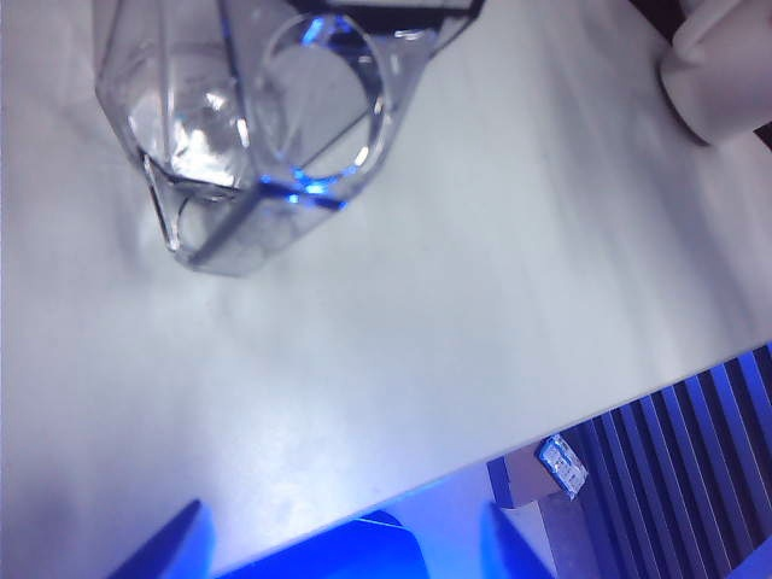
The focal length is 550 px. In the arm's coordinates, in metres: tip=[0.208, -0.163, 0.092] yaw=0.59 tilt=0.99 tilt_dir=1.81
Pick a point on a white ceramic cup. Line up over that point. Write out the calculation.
White ceramic cup: at (717, 69)
Going straight down, the gripper lands at: (235, 511)
Offset right in the image ≈ 0.227 m
Offset up in the image ≈ 0.236 m
Image right, in the arm's axes = (cos(yaw), sin(yaw)) = (cos(0.59), sin(0.59)) = (0.831, 0.556)
Image up, in the arm's axes = (-sin(yaw), cos(yaw)) = (-0.556, 0.831)
Move = offset right * image right + offset up * image up = 0.227 * (0.831, 0.556) + 0.236 * (-0.556, 0.831) = (0.057, 0.322) m
Goal = tip + move = (0.208, -0.163) + (0.057, 0.322) = (0.265, 0.159) m
Length of the move = sqrt(0.057^2 + 0.322^2) = 0.327 m
Lined up before moving (within 0.02 m)? 0.327 >= 0.02, so no
